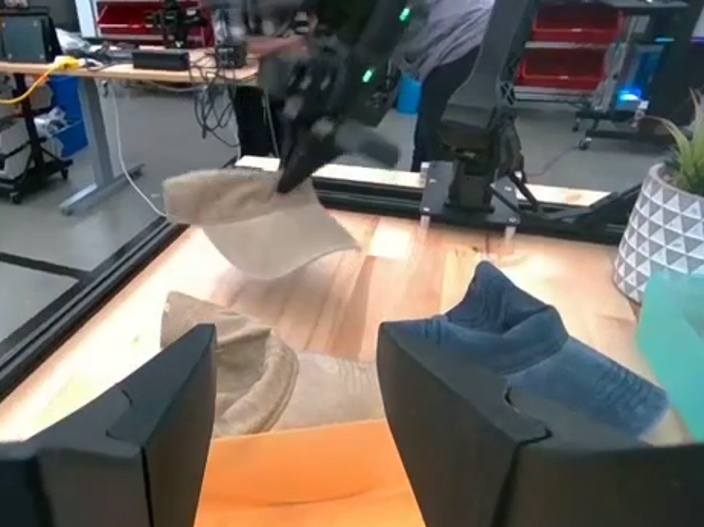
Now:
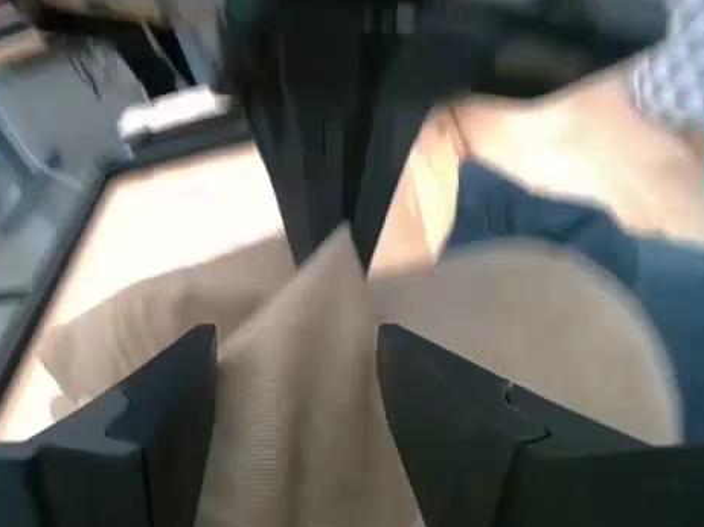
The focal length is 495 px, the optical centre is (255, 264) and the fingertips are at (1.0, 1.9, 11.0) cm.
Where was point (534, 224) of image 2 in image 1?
[512, 306]
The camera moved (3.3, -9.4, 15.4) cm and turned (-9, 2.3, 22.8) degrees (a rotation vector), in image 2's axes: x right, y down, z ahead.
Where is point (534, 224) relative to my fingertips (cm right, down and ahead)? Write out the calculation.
In image 1: (512, 306)
Lens distortion: small
Without the rotation = (512, 306) rotated by (9, -2.3, -22.8) degrees = (472, 131)
Parallax in y = 131 - 224 = -93 px
Pixels from centre = 131 - 264 = -133 px
Depth = (focal length * move down - pixels from centre * move ahead) / parallax = (495 * (-9.4) - (-133) * 15.4) / (-93) = (-4653 - (-2048.2)) / (-93) = -2604.8 / (-93) = 28.0 cm
Right of the camera = (x - centre x) * depth / focal length = (534 - 255) * 28.0 / 495 = 15.8 cm
Down from the camera = (y - centre y) * depth / focal length = (224 - 264) * 28.0 / 495 = -2.3 cm
From the fingertips = (right, down, depth) - fingertips = (15.8, -2.3, 28.0) - (1.0, 1.9, 11.0) = (14.8, -4.2, 17.0) cm
Between the fingers? no
